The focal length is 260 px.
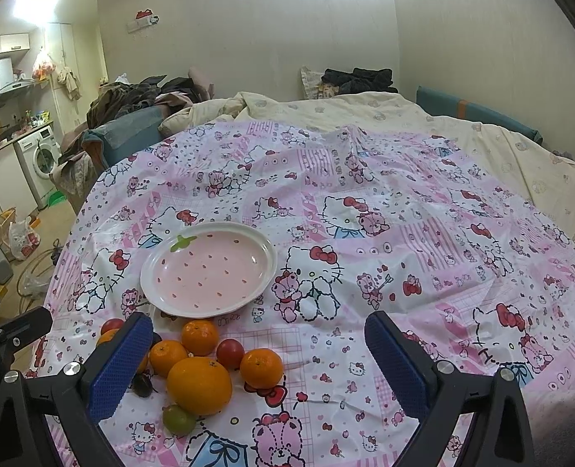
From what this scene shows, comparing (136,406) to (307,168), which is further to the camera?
(307,168)

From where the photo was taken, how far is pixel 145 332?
98 millimetres

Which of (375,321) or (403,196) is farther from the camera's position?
(403,196)

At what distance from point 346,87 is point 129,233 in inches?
56.94

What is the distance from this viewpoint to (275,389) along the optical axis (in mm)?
220

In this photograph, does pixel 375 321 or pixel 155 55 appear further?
pixel 155 55

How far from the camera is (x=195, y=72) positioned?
1238 mm

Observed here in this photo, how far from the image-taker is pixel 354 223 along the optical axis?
1.449 feet

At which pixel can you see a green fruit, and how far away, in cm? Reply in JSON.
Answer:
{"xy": [179, 419], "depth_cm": 17.2}

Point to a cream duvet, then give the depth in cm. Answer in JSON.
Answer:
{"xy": [353, 110], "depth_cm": 116.0}

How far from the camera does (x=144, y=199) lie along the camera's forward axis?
0.48 meters

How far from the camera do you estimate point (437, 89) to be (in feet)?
3.80

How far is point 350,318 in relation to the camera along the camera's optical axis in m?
0.30

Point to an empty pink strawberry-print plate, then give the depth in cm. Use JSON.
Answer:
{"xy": [209, 274], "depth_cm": 36.4}

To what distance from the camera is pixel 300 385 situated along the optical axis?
0.22 metres

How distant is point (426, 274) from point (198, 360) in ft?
1.02

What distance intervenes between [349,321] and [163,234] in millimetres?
347

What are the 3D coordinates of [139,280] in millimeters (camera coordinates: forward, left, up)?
(334, 221, -71)

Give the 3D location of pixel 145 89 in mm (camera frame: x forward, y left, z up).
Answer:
(806, 556, 598)

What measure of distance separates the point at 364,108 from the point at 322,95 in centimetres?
38.2
